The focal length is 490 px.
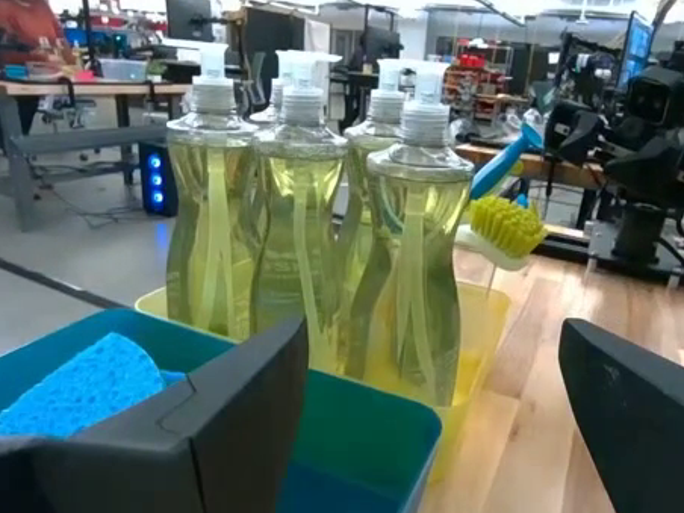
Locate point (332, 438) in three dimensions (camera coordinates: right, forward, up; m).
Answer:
(-0.006, 0.312, -0.115)

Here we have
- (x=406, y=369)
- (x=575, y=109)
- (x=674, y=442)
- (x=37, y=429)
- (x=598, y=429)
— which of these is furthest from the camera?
(x=575, y=109)

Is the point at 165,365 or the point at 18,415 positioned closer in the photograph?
the point at 18,415

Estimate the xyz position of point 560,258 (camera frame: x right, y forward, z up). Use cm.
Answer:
(31.6, 67.7, -0.2)

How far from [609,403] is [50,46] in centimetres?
381.4

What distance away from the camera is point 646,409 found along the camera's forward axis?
7.1 centimetres

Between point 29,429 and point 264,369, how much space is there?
0.748 feet

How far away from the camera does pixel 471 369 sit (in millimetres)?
409

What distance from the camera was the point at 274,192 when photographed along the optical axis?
333 millimetres

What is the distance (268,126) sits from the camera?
1.079ft

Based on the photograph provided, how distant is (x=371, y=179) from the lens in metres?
0.282

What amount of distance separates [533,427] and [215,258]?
0.859 ft

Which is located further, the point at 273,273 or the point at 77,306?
the point at 77,306

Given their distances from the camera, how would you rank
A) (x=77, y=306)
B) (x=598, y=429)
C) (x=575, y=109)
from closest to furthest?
(x=598, y=429) → (x=575, y=109) → (x=77, y=306)

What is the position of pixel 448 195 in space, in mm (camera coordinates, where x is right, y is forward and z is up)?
(61, 274, 34)

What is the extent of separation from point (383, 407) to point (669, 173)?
39.0 cm

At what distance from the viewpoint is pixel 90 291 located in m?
2.355

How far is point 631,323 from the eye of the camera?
49.6 centimetres

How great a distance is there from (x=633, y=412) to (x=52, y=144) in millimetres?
3640

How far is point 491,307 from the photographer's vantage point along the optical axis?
429 mm

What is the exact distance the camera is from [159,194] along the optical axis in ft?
11.216

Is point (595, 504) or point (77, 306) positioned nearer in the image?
point (595, 504)

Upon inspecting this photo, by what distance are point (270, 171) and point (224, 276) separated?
0.090 m
